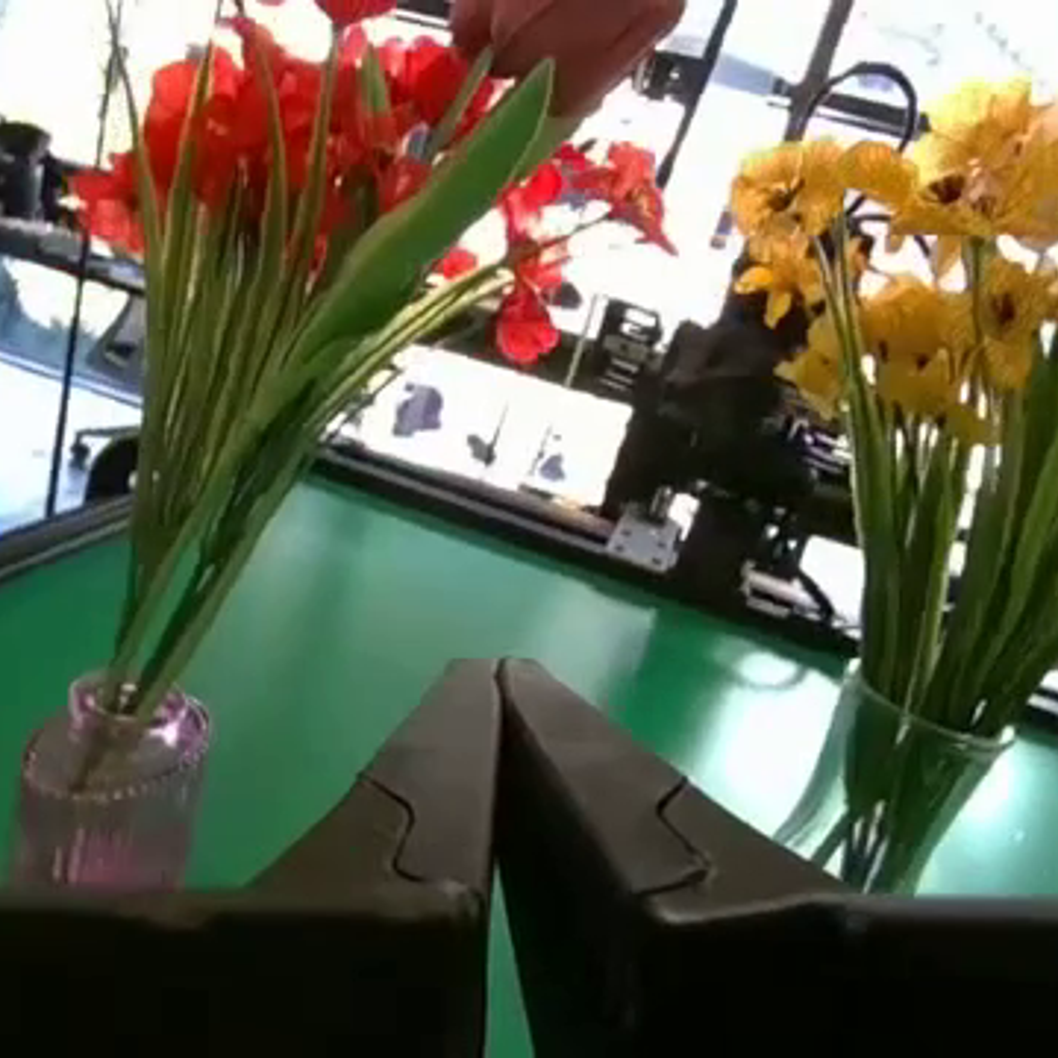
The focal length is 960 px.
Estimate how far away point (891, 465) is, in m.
0.278
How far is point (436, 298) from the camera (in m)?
0.286
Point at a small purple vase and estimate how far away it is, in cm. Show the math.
Location: (113, 768)
Edge pixels: (23, 774), (194, 804)
Apparent span = sqrt((194 - 23)^2 + (804 - 774)^2) = 174 px
Physical span ≈ 5.1 cm
Distance from the camera = focal length * physical span / apparent span = 960 * 5.1 / 174 = 28.1 cm
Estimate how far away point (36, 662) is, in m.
0.436
